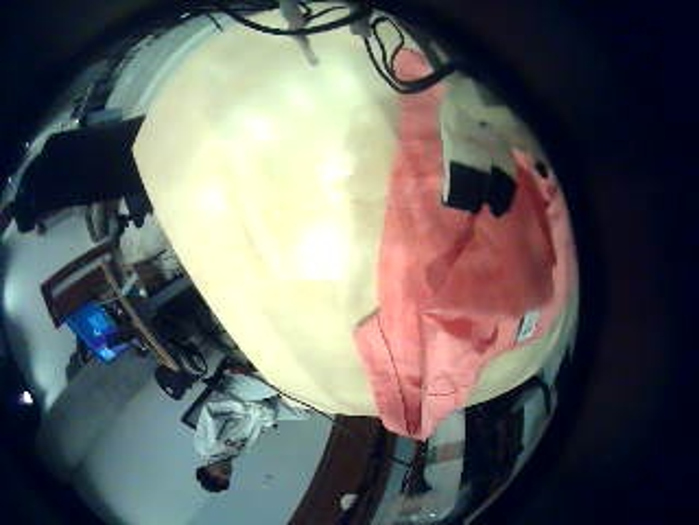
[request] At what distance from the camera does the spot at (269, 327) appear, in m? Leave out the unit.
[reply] 0.262
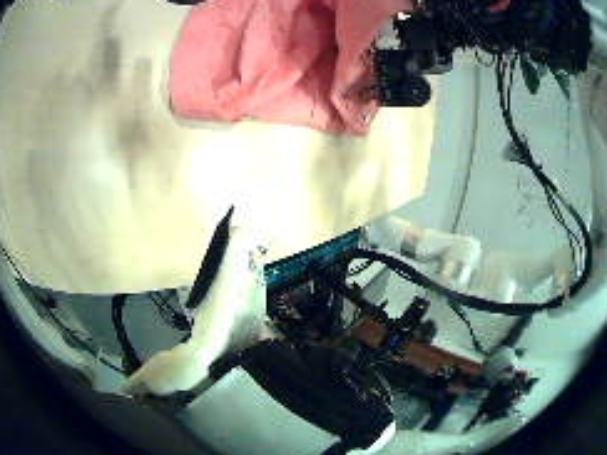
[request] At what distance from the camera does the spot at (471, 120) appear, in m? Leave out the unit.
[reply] 0.717
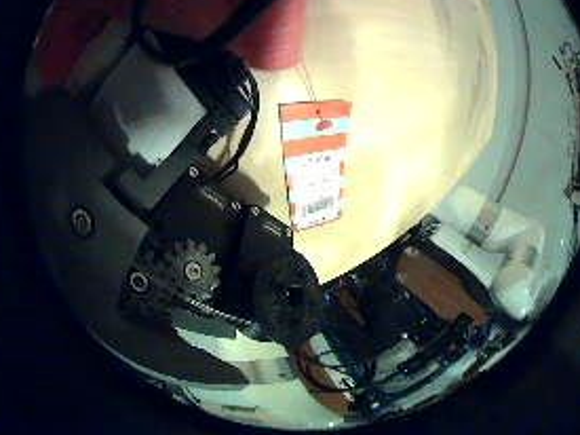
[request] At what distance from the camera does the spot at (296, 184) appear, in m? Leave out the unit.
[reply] 0.097
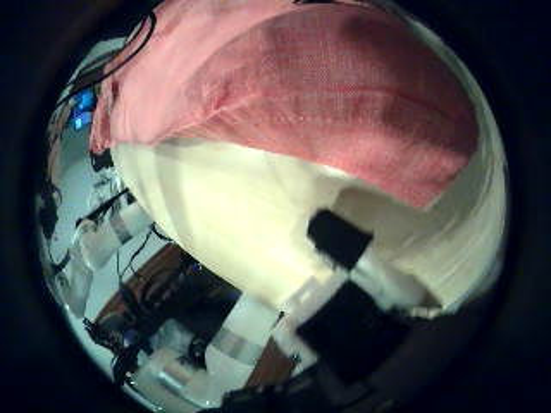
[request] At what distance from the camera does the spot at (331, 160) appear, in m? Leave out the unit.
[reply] 0.060
